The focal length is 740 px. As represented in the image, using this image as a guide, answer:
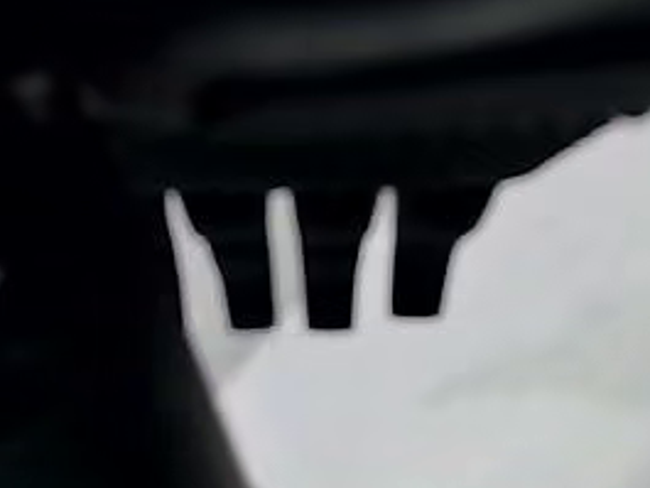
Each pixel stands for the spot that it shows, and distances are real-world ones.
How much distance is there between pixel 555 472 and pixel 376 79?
0.719 feet

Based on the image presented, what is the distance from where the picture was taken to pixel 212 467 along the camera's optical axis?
0.07 metres

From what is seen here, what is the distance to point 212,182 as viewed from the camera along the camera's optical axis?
0.08 m

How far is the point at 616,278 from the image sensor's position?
1.000 feet

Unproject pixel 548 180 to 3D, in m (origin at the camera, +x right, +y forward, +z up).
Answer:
(0.115, 0.394, 0.031)

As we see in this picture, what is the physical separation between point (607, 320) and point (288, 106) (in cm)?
25.3

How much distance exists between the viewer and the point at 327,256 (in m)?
0.13

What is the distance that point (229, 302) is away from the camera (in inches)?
5.63

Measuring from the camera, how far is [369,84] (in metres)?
0.07

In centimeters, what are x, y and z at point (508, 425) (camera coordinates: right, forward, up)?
(7.1, 27.9, -7.0)

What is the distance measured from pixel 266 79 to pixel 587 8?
0.99 inches

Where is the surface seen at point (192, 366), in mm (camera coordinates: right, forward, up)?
(-13, 70, -12)

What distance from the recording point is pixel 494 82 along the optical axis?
67 mm

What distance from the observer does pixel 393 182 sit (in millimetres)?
84

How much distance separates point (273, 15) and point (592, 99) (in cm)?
3.1

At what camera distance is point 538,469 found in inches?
9.94
